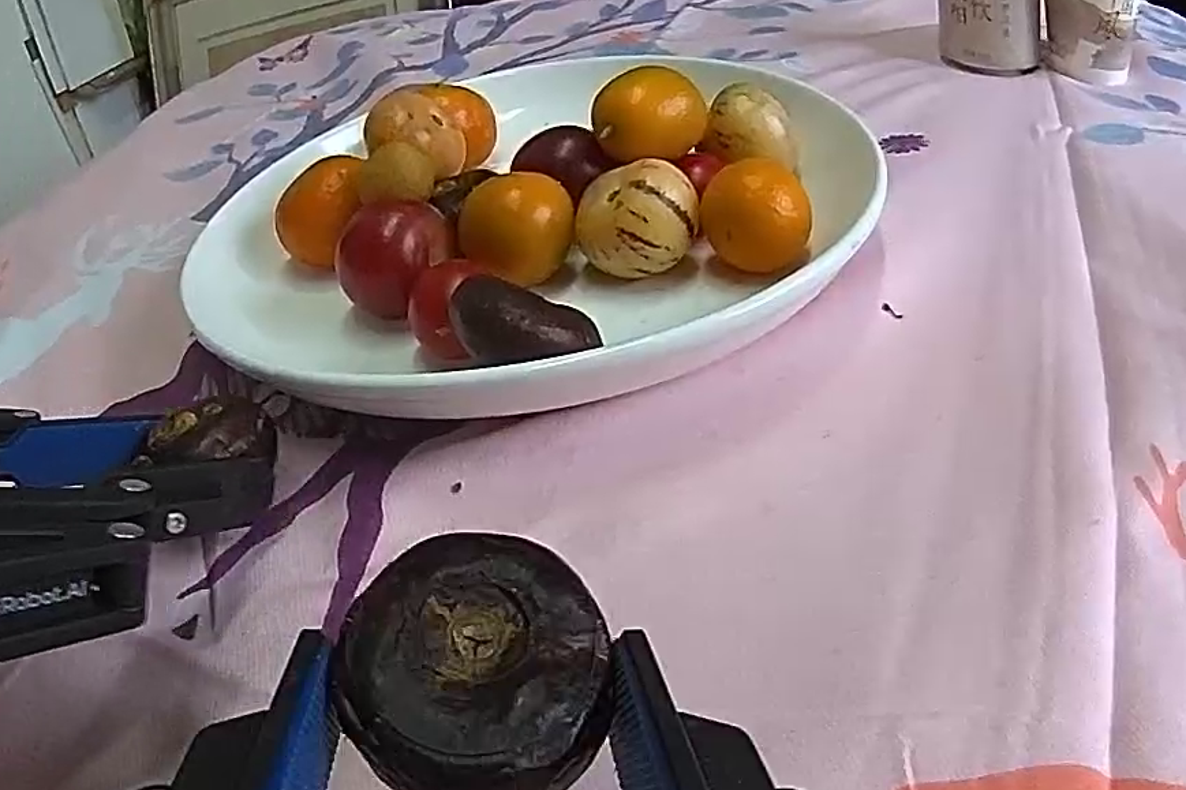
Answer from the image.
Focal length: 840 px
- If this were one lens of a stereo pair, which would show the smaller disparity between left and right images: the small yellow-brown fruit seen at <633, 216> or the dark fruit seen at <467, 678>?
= the small yellow-brown fruit
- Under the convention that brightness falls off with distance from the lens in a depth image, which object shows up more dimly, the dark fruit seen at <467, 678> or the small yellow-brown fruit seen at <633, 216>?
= the small yellow-brown fruit
